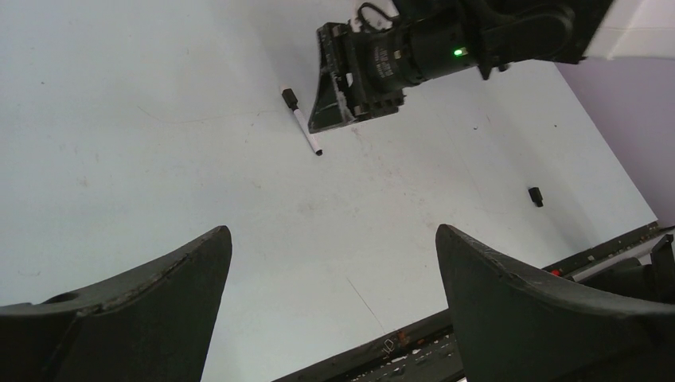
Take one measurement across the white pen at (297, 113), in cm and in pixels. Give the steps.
Physical size ≈ 10.9 cm
Edges: (284, 86), (319, 155)
Apparent size = √((319 − 284)² + (155 − 86)²) = 77 px
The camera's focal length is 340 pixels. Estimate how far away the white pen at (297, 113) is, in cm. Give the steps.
Distance from the camera = focal length × physical size ÷ apparent size = 340 × 10.9 ÷ 77 = 48.1 cm
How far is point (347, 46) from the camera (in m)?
0.33
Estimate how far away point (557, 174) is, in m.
0.62
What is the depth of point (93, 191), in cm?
34.0
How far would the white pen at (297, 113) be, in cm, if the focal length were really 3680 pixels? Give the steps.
Distance from the camera = focal length × physical size ÷ apparent size = 3680 × 10.9 ÷ 77 = 520.9 cm
